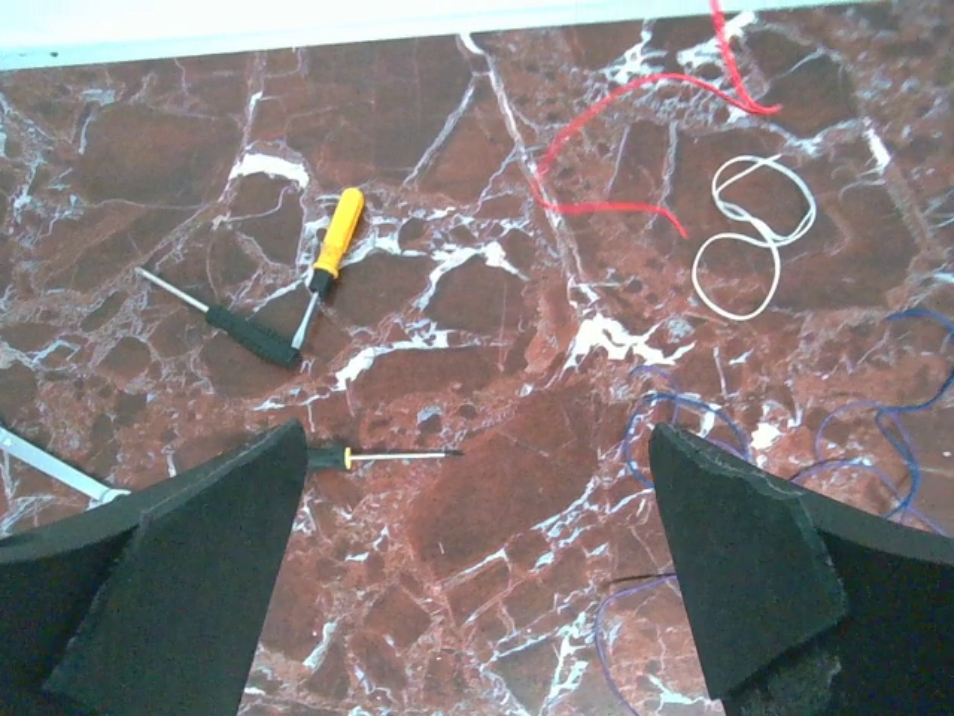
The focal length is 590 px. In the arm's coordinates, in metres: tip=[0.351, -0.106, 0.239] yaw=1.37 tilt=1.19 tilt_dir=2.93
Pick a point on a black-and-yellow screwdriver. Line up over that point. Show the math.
Black-and-yellow screwdriver: pixel (336, 455)
Where the gripper would land: (466, 500)
Error right in the image: about -0.084 m
Error up in the image: about 0.028 m
Image right, in the arm's axes = (cos(yaw), sin(yaw)) = (cos(1.37), sin(1.37)) = (0.199, 0.980)
Image up, in the arm's axes = (-sin(yaw), cos(yaw)) = (-0.980, 0.199)
Move = error right * image right + error up * image up = -0.084 * (0.199, 0.980) + 0.028 * (-0.980, 0.199) = (-0.044, -0.077) m
Goal = tip + move = (0.351, -0.106) + (-0.044, -0.077) = (0.307, -0.183) m
Length of the move = sqrt((-0.044)^2 + (-0.077)^2) = 0.089 m
Lined up already (within 0.02 m)? 0.089 >= 0.02, so no
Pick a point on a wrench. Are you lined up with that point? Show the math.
Wrench: pixel (24, 451)
Where the gripper would land: (466, 500)
Error right in the image: about -0.296 m
Error up in the image: about 0.033 m
Image right, in the arm's axes = (cos(yaw), sin(yaw)) = (cos(1.37), sin(1.37)) = (0.199, 0.980)
Image up, in the arm's axes = (-sin(yaw), cos(yaw)) = (-0.980, 0.199)
Move = error right * image right + error up * image up = -0.296 * (0.199, 0.980) + 0.033 * (-0.980, 0.199) = (-0.091, -0.284) m
Goal = tip + move = (0.351, -0.106) + (-0.091, -0.284) = (0.260, -0.390) m
Length of the move = sqrt((-0.091)^2 + (-0.284)^2) = 0.298 m
Lined up (within 0.02 m)? 0.298 >= 0.02, so no
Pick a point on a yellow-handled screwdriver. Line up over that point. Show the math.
Yellow-handled screwdriver: pixel (349, 208)
Where the gripper would land: (466, 500)
Error right in the image: about -0.088 m
Error up in the image: about 0.211 m
Image right, in the arm's axes = (cos(yaw), sin(yaw)) = (cos(1.37), sin(1.37)) = (0.199, 0.980)
Image up, in the arm's axes = (-sin(yaw), cos(yaw)) = (-0.980, 0.199)
Move = error right * image right + error up * image up = -0.088 * (0.199, 0.980) + 0.211 * (-0.980, 0.199) = (-0.224, -0.044) m
Goal = tip + move = (0.351, -0.106) + (-0.224, -0.044) = (0.127, -0.150) m
Length of the move = sqrt((-0.224)^2 + (-0.044)^2) = 0.228 m
Lined up already (within 0.02 m)? 0.228 >= 0.02, so no
